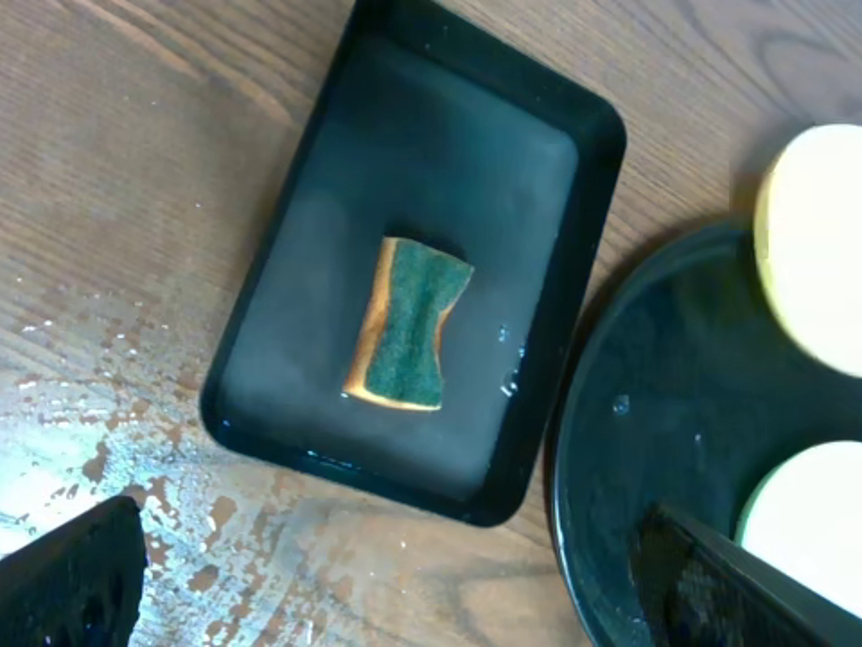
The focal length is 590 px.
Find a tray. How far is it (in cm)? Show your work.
Position in the image: (462, 150)
Endpoints: (348, 484), (502, 45)
Size in the image = sqrt((502 - 348)^2 + (484 - 45)^2) = 465 px
Real size: about 27.6 cm
Depth = focal length * real size / size in the image = 590 * 27.6 / 465 = 35.0 cm
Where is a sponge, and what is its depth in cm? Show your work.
Position in the image: (394, 380)
Endpoints: (389, 407), (431, 249)
Size in the image = sqrt((431 - 389)^2 + (407 - 249)^2) = 163 px
Real size: about 9.1 cm
Depth = focal length * real size / size in the image = 590 * 9.1 / 163 = 32.9 cm
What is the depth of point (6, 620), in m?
0.063
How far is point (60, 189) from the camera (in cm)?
30.2
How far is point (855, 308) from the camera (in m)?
0.443
